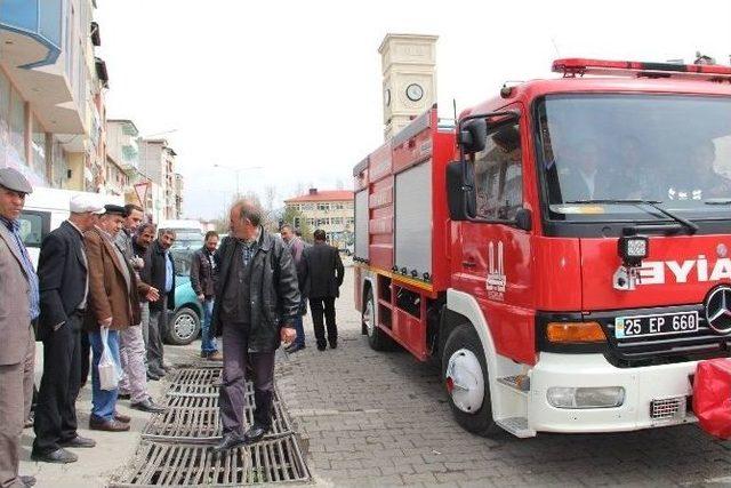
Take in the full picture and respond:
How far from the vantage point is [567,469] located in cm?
451

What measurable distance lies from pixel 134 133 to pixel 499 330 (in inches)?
2820

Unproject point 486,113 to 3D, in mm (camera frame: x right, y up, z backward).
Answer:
(940, 1015, -4910)

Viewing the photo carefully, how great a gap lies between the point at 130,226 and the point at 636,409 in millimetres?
5515

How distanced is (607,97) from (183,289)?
7.72m

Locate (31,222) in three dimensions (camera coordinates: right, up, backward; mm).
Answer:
(-5791, 376, -10914)

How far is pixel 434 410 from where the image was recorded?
6137mm

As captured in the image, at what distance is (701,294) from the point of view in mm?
4121

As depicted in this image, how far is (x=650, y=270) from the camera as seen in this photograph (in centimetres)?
401

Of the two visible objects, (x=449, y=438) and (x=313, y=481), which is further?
(x=449, y=438)

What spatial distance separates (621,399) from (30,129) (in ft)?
61.0

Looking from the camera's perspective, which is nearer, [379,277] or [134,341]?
[134,341]

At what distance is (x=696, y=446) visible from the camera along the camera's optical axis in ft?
16.0

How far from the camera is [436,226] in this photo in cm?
591

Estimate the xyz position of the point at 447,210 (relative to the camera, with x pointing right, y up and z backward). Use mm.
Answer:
(766, 311, -5906)

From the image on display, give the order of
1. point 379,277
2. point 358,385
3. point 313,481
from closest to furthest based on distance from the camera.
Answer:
point 313,481, point 358,385, point 379,277

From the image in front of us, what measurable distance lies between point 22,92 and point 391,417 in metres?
15.4

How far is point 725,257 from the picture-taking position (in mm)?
4164

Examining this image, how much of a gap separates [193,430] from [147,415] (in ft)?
1.82

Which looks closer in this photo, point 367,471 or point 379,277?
point 367,471

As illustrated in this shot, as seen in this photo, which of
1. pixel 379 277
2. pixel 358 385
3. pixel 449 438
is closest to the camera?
pixel 449 438

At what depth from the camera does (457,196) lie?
189 inches

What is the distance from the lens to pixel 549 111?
14.0ft
